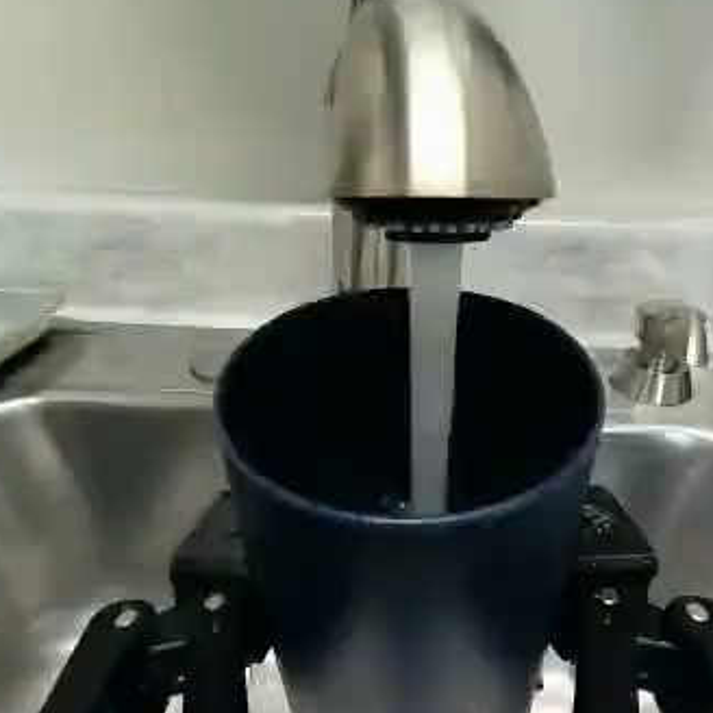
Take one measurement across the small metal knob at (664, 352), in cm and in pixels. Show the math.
True span ~ 6.6 cm
Edge pixels: (645, 402), (684, 305)
Apparent span = sqrt((684 - 645)**2 + (402 - 305)**2) = 105 px
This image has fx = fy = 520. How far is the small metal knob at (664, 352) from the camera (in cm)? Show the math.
Depth = focal length * true span / apparent span = 520 * 6.6 / 105 = 32.7 cm
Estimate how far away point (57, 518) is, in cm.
37.0
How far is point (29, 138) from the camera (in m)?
0.408
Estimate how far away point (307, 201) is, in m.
0.417
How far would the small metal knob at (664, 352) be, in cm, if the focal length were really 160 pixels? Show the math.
Depth = focal length * true span / apparent span = 160 * 6.6 / 105 = 10.1 cm
